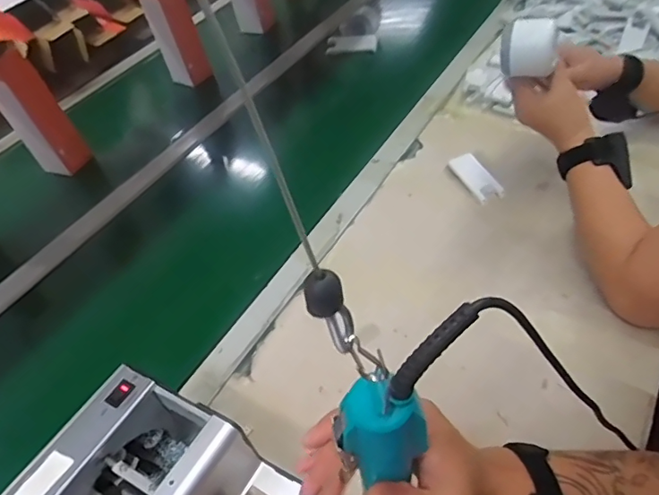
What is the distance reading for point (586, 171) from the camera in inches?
21.35

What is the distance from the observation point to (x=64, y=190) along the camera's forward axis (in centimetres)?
90.6

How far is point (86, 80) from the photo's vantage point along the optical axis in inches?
43.51

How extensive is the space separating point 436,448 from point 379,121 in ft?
3.145

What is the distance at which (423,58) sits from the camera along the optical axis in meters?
1.066

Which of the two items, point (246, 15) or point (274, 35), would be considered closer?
point (246, 15)

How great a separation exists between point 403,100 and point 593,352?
762 mm

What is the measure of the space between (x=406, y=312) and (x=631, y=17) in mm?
712

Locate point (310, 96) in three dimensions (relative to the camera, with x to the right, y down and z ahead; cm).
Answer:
(-4.5, -36.6, 125.5)

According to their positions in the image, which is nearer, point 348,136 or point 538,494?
point 538,494

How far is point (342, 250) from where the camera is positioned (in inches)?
26.34

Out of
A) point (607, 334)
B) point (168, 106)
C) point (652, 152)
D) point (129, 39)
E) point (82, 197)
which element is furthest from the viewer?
point (168, 106)

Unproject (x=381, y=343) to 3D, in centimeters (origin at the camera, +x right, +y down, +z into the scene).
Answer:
(6.0, 10.8, 57.7)

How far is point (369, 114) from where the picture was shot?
3.906 feet

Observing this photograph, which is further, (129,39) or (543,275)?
(129,39)

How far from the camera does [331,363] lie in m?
0.565

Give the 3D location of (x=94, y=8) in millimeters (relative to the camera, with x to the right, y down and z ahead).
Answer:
(-502, -513, 1151)

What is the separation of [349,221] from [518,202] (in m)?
0.229

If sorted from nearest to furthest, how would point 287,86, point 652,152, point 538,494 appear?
point 538,494
point 652,152
point 287,86

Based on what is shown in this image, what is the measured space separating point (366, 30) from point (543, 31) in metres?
0.588

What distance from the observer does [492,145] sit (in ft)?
2.455

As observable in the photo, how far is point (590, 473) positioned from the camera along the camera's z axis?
378 millimetres

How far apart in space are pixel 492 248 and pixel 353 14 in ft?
2.084
